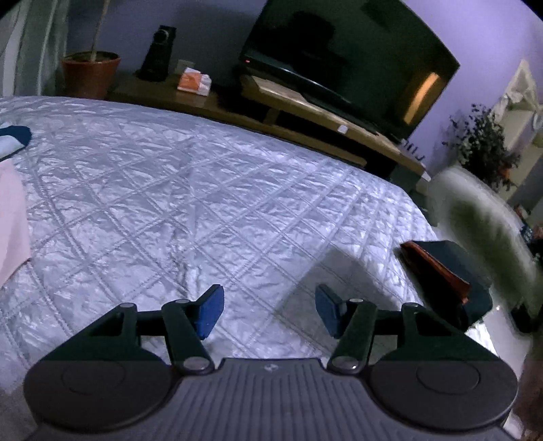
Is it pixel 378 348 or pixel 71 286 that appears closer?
pixel 71 286

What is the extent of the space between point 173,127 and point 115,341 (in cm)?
39.5

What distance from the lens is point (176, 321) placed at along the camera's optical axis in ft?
0.27

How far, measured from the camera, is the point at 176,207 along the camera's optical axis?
0.27 meters

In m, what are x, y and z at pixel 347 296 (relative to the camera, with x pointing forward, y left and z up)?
(0.289, -0.092, -0.080)

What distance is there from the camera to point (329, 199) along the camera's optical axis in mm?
433

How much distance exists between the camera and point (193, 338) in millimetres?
73

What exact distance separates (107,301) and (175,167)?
204 mm

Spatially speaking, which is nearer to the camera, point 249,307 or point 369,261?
point 249,307

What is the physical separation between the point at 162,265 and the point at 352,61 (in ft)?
3.81

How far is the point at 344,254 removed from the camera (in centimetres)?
34.5

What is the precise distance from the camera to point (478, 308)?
0.32 m

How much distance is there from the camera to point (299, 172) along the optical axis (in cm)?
45.5

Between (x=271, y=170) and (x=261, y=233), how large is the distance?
15.8 cm

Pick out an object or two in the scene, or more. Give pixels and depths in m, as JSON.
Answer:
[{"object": "quilted bed cover", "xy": [190, 190], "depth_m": 0.295}]

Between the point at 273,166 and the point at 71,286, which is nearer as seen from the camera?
the point at 71,286

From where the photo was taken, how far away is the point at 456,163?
1755 millimetres

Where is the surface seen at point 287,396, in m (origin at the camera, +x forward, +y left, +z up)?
(0.048, -0.004, -0.037)
